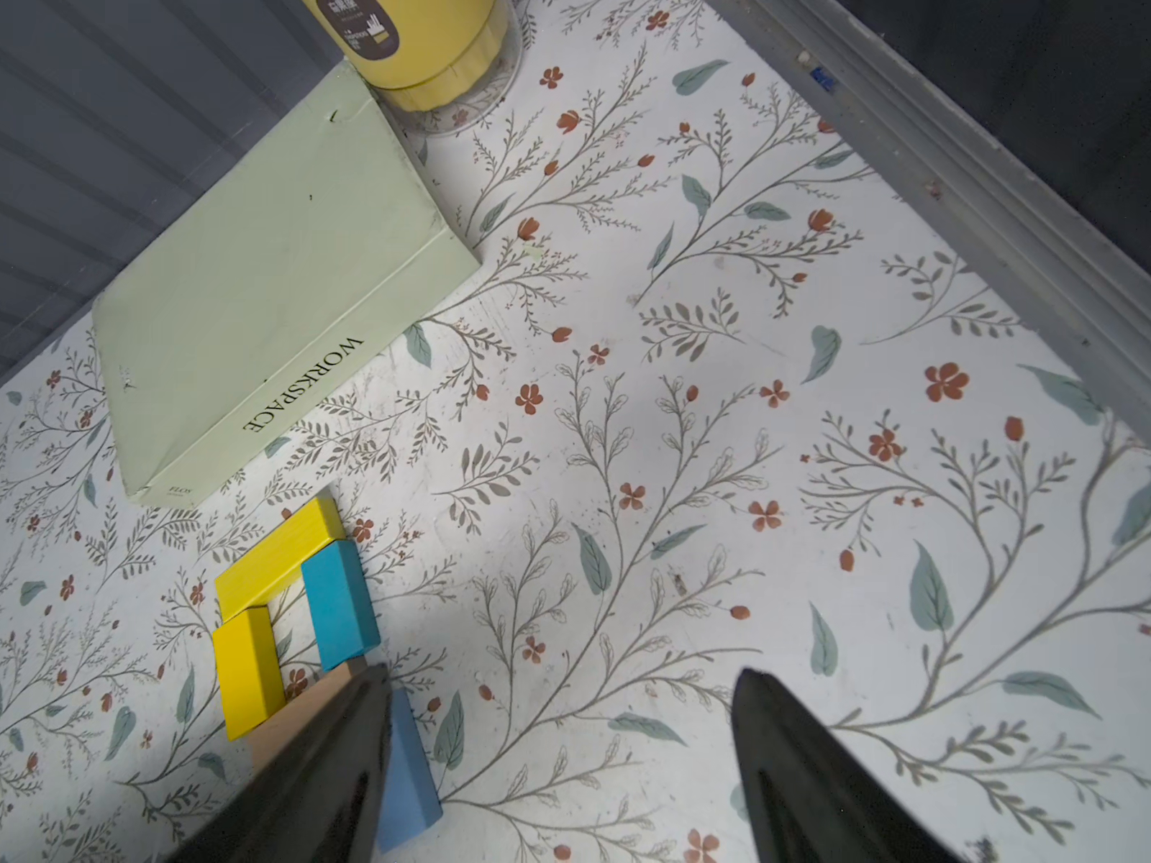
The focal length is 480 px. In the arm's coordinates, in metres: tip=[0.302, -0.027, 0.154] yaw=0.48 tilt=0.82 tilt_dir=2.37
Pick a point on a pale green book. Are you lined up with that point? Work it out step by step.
Pale green book: pixel (312, 253)
Going straight down, the gripper lands at: (670, 636)
Offset right in the picture ~ -0.208 m
Offset up in the picture ~ 0.211 m
Picture right, in the arm's axes = (cos(yaw), sin(yaw)) = (cos(0.48), sin(0.48)) = (0.887, 0.462)
Picture up, in the arm's axes = (-sin(yaw), cos(yaw)) = (-0.462, 0.887)
Move = offset right * picture right + offset up * picture up = -0.208 * (0.887, 0.462) + 0.211 * (-0.462, 0.887) = (-0.282, 0.091) m
Target = tip + move = (0.302, -0.027) + (-0.282, 0.091) = (0.020, 0.064) m
Length of the move = sqrt((-0.282)**2 + 0.091**2) = 0.296 m
Lined up (within 0.02 m)? 0.296 >= 0.02, so no
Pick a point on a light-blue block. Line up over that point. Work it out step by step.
Light-blue block: pixel (331, 570)
Going straight down, the gripper lands at: (670, 636)
Offset right in the picture ~ -0.191 m
Offset up in the picture ~ 0.028 m
Picture right, in the arm's axes = (cos(yaw), sin(yaw)) = (cos(0.48), sin(0.48)) = (0.887, 0.462)
Picture up, in the arm's axes = (-sin(yaw), cos(yaw)) = (-0.462, 0.887)
Move = offset right * picture right + offset up * picture up = -0.191 * (0.887, 0.462) + 0.028 * (-0.462, 0.887) = (-0.182, -0.063) m
Target = tip + move = (0.302, -0.027) + (-0.182, -0.063) = (0.120, -0.090) m
Length of the move = sqrt((-0.182)**2 + (-0.063)**2) = 0.193 m
Already lined up (within 0.02 m)? 0.193 >= 0.02, so no
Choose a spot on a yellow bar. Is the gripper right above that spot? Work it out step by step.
Yellow bar: pixel (265, 570)
Going straight down, the gripper lands at: (670, 636)
Offset right in the picture ~ -0.243 m
Offset up in the picture ~ 0.029 m
Picture right, in the arm's axes = (cos(yaw), sin(yaw)) = (cos(0.48), sin(0.48)) = (0.887, 0.462)
Picture up, in the arm's axes = (-sin(yaw), cos(yaw)) = (-0.462, 0.887)
Move = offset right * picture right + offset up * picture up = -0.243 * (0.887, 0.462) + 0.029 * (-0.462, 0.887) = (-0.229, -0.087) m
Target = tip + move = (0.302, -0.027) + (-0.229, -0.087) = (0.073, -0.114) m
Length of the move = sqrt((-0.229)**2 + (-0.087)**2) = 0.245 m
Lined up (within 0.02 m)? 0.245 >= 0.02, so no
